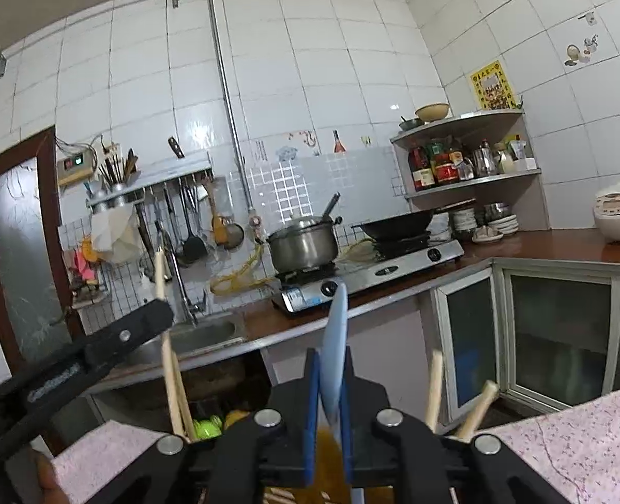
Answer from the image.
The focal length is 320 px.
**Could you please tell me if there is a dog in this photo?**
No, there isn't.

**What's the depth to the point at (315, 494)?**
0.5 ft

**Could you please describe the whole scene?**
This is a kitchen with white tiled walls, seen from behind a black gripper at the bottom of the view. A counter runs along the wall with a sink and a gas stove on it, and cooking tools hang above the sink. Corner shelves hold jars and bottles, and a surface with a pink floral covering is in the foreground.

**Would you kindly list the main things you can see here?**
I can see a gas stove, a metal pot, a black wok, a sink, hanging utensils, corner shelves with jars and bottles, stacked dishes, cabinets, wooden sticks, a pale blue utensil and a black gripper.

